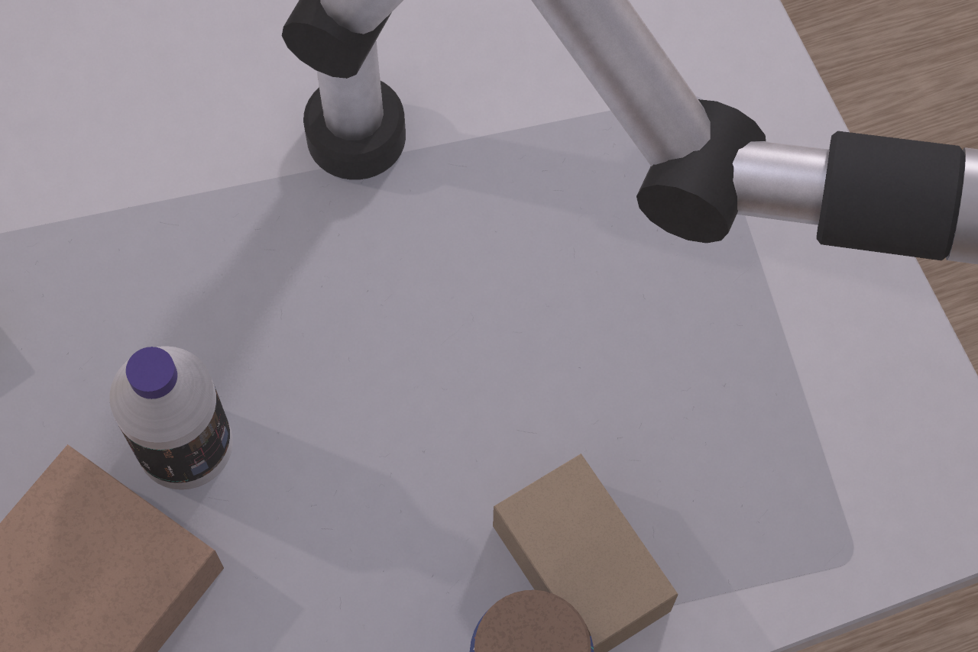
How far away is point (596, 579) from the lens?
1100 millimetres

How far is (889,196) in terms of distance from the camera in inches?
36.93

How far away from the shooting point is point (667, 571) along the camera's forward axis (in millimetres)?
1151

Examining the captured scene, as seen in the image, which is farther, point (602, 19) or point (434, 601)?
point (434, 601)

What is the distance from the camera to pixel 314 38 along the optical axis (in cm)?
110.9

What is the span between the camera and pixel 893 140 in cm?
95.6

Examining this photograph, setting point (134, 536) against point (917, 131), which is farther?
point (917, 131)

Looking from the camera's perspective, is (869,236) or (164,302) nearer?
(869,236)

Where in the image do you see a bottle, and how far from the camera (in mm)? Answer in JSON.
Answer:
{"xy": [172, 417], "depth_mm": 1076}

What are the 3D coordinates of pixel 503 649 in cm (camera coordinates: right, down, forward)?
(0.9, 19.3, 101.7)

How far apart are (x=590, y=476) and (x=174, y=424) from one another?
27.3 centimetres

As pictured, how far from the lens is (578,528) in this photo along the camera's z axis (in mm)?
1114

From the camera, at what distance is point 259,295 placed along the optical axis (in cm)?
123.0

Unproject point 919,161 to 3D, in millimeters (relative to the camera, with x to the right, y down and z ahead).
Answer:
(237, -91, 941)

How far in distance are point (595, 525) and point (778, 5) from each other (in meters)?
0.467

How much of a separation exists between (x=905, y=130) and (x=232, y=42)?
101.6cm

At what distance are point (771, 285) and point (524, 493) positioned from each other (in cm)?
25.6

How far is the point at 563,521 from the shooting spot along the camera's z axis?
1116 mm
